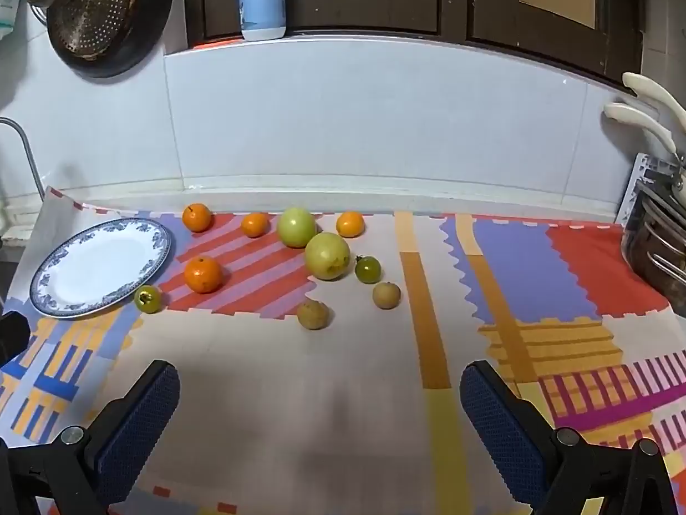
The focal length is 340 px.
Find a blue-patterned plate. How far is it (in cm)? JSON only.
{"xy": [100, 266], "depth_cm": 39.8}
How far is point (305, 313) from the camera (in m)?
0.311
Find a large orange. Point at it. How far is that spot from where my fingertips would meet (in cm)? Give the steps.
Where the fingertips would meet: at (322, 355), depth: about 12.9 cm
Large orange: at (202, 273), depth: about 34.6 cm
Ahead = object depth - fingertip depth = 34.6 - 12.9 = 21.7 cm
Right of the fingertips: about -12.5 cm
Down from the fingertips: about -2.4 cm
Straight-line distance = sqrt(ahead^2 + right^2 + down^2) = sqrt(21.7^2 + (-12.5)^2 + (-2.4)^2) = 25.2 cm
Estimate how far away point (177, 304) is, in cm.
34.3
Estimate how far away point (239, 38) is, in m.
0.399
